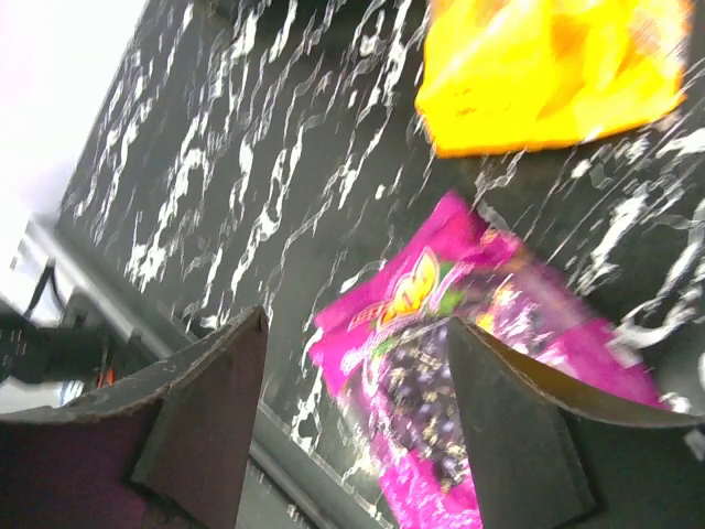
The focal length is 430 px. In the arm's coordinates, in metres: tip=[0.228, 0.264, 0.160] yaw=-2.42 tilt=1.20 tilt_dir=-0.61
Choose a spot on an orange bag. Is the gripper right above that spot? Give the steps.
Orange bag: pixel (524, 74)
Spot straight below the gripper: (435, 342)
Gap right in the picture ≈ 0.056 m
Gap up in the picture ≈ 0.135 m
Picture right, in the arm's axes = (cos(yaw), sin(yaw)) = (cos(-2.42), sin(-2.42)) = (-0.751, -0.661)
Picture up, in the arm's axes = (-sin(yaw), cos(yaw)) = (0.661, -0.751)
Move = gap right × picture right + gap up × picture up = 0.056 × (-0.751, -0.661) + 0.135 × (0.661, -0.751) = (0.047, -0.138) m
Goal = tip + move = (0.228, 0.264) + (0.047, -0.138) = (0.275, 0.126) m
Distance to move = √(0.047² + (-0.138)²) = 0.146 m
Lined up (within 0.02 m)? 0.146 ≥ 0.02, so no
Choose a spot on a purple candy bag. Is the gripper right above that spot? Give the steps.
Purple candy bag: pixel (380, 353)
Spot straight below the gripper: (435, 342)
Gap right in the picture ≈ -0.030 m
Gap up in the picture ≈ -0.003 m
Picture right, in the arm's axes = (cos(yaw), sin(yaw)) = (cos(-2.42), sin(-2.42)) = (-0.751, -0.661)
Picture up, in the arm's axes = (-sin(yaw), cos(yaw)) = (0.661, -0.751)
Move = gap right × picture right + gap up × picture up = -0.030 × (-0.751, -0.661) + (-0.003) × (0.661, -0.751) = (0.021, 0.022) m
Goal = tip + move = (0.228, 0.264) + (0.021, 0.022) = (0.249, 0.286) m
Distance to move = √(0.021² + 0.022²) = 0.030 m
Lined up (within 0.02 m)? 0.030 ≥ 0.02, so no
